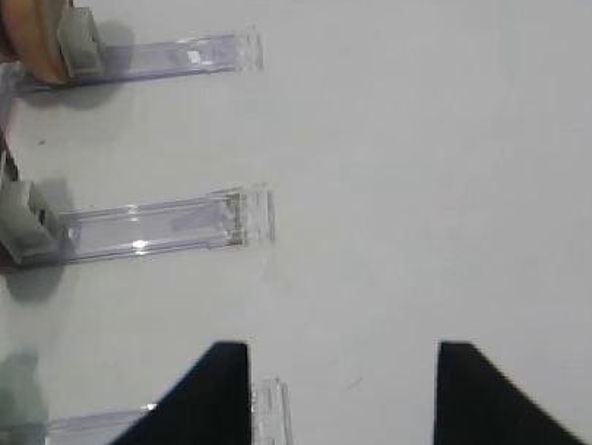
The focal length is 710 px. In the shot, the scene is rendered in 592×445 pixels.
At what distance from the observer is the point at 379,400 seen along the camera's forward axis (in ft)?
1.100

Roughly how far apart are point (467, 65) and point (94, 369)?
0.998ft

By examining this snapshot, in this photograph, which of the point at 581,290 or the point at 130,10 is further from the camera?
the point at 130,10

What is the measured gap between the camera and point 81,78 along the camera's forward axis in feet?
1.634

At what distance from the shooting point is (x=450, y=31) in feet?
1.651

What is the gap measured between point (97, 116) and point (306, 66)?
142mm

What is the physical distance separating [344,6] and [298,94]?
99 mm

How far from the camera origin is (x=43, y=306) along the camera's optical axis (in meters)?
0.387

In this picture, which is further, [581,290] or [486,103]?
[486,103]

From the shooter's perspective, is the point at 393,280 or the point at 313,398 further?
the point at 393,280

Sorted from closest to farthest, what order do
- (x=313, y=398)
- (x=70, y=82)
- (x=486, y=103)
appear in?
(x=313, y=398), (x=486, y=103), (x=70, y=82)

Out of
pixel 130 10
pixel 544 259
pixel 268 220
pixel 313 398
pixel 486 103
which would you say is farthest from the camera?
pixel 130 10

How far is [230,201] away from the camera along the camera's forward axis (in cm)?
42.2

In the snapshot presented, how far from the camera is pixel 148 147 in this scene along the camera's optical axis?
1.493 feet

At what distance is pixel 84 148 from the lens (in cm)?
45.9

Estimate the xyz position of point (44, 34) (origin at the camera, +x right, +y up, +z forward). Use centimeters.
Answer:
(-14.9, 11.2, 44.3)

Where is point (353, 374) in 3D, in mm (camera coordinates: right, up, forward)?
(28, -74, 345)

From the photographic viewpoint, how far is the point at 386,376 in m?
0.343

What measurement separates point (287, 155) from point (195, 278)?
10.1 centimetres

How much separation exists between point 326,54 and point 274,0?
0.076 meters

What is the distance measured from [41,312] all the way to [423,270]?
202mm

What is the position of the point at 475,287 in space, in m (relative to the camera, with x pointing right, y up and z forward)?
(0.095, -0.034, 0.370)

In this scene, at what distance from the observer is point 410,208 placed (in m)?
0.407
